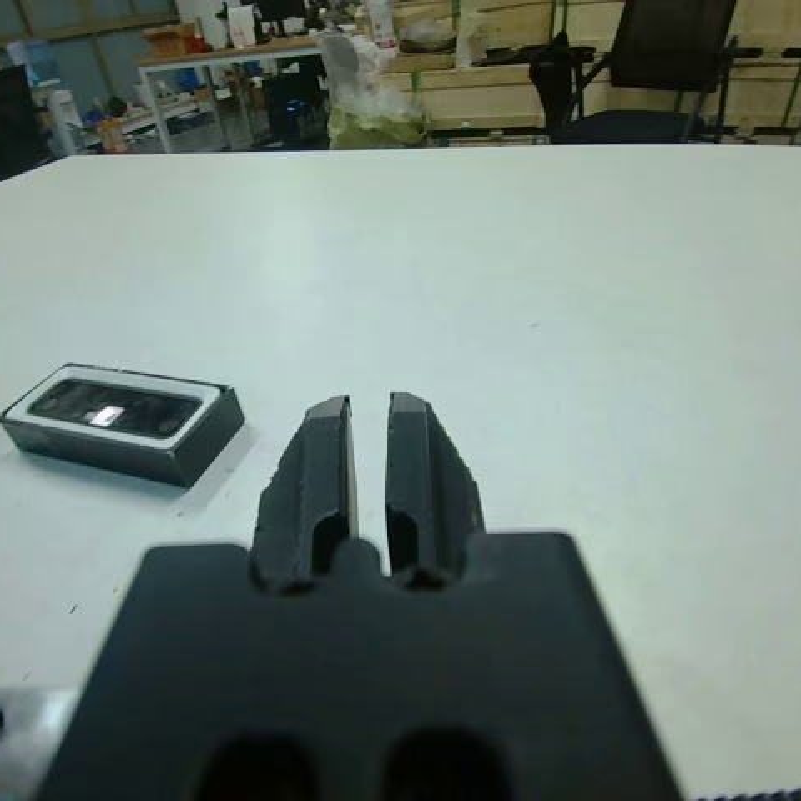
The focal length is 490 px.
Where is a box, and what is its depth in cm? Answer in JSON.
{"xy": [137, 424], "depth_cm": 22.1}
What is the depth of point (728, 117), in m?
2.128
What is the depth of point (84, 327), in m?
0.349
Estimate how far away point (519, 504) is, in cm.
19.2
